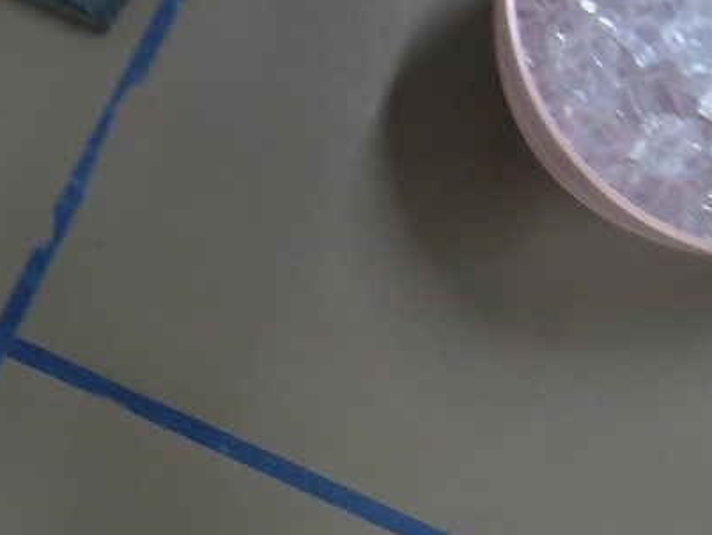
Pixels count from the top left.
- What's the distance to the spot at pixel (480, 406) from the camera position?
A) 229 mm
B) 369 mm
- B
- Looking at this photo, what's the depth of the spot at pixel (137, 186)?
A) 254 mm
B) 359 mm
- B
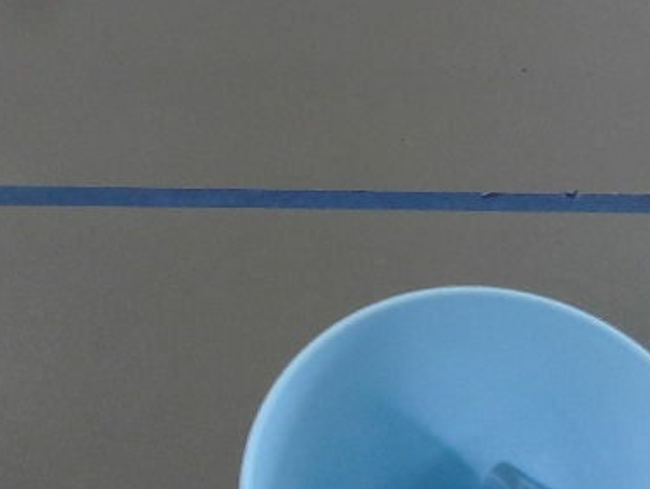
- What's the distance to the spot at pixel (172, 297) from the camera position?
A) 151 mm
B) 258 mm
C) 88 mm
D) 442 mm
- B
- Looking at this photo, what's the depth of the spot at pixel (342, 369)?
A) 30 mm
B) 147 mm
C) 51 mm
D) 87 mm
- B
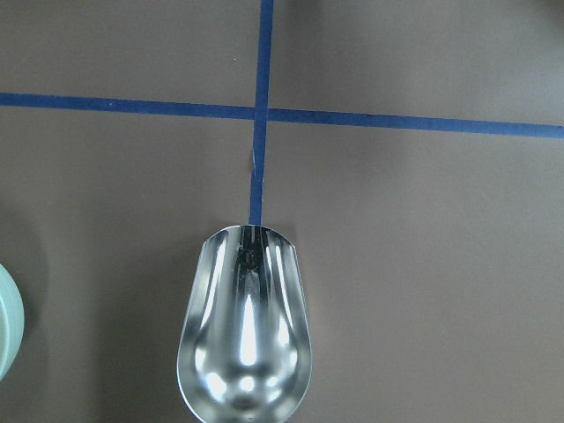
- What's the distance to the spot at pixel (99, 222) from the camera position?
A) 177 mm
B) 1104 mm
C) 326 mm
D) 600 mm
- C
- Looking at this photo, what's the depth of the spot at pixel (372, 314)?
A) 337 mm
B) 156 mm
- A
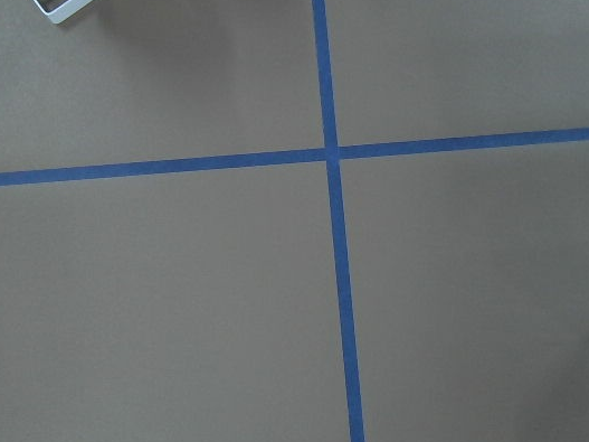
- What's the distance to the spot at pixel (287, 92) from the camera position?
A) 223 mm
B) 399 mm
- B
- Looking at this photo, what's the depth of the spot at pixel (216, 298)?
A) 381 mm
B) 205 mm
C) 110 mm
D) 60 mm
- A
